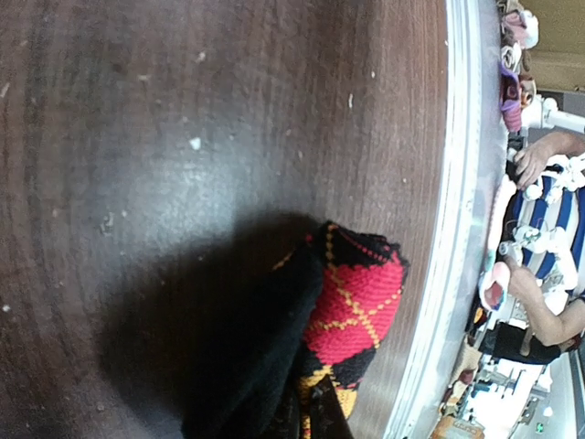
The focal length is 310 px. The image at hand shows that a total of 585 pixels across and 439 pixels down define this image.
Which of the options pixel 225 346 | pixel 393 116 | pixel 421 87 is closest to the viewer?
pixel 225 346

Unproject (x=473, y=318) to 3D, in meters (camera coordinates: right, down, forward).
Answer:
(0.324, 0.167, 0.496)

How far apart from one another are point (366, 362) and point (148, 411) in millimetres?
70

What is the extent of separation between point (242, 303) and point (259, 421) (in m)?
0.035

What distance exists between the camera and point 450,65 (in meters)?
0.203

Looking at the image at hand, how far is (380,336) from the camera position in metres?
0.092

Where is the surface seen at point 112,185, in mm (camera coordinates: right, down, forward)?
(-39, -9, 56)

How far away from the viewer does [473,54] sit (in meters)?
0.256

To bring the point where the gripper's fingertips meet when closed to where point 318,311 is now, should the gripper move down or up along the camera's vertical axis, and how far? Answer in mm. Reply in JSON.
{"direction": "up", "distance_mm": 31}

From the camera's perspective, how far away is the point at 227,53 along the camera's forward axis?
6.9 cm

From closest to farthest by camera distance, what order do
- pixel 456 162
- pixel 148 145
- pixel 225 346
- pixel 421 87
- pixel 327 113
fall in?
pixel 148 145
pixel 225 346
pixel 327 113
pixel 421 87
pixel 456 162

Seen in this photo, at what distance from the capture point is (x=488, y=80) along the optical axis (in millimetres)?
332

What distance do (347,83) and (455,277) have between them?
0.276 m

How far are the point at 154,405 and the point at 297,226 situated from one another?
0.072m

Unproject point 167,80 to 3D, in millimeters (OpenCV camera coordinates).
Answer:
(-30, -33, 60)

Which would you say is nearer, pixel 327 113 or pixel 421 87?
pixel 327 113

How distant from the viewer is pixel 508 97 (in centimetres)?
42.2

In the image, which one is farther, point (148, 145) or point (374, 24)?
point (374, 24)

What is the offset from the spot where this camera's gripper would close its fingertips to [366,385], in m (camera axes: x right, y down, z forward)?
(0.043, 0.051, 0.091)

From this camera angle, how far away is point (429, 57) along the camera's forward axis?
0.552 feet

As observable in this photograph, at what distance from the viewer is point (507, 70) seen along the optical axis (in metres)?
0.408

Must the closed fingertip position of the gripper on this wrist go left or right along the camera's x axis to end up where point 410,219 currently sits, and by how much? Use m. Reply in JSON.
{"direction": "right", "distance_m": 0.066}

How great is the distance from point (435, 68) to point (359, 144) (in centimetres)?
11.7

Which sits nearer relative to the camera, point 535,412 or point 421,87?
point 421,87

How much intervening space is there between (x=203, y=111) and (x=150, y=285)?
0.044 metres

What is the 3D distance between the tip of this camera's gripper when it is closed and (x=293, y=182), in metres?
0.068

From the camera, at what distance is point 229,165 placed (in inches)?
3.07
